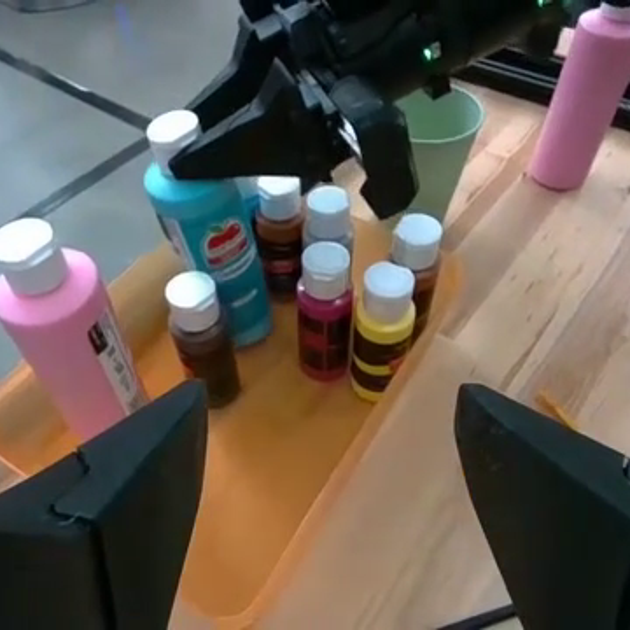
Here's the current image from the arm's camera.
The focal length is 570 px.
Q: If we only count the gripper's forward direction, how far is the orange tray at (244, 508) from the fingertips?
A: 6.9 in
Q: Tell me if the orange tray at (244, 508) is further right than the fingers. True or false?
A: false
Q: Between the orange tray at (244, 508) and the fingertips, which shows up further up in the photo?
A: the fingertips
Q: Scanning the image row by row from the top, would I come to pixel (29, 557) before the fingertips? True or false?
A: false
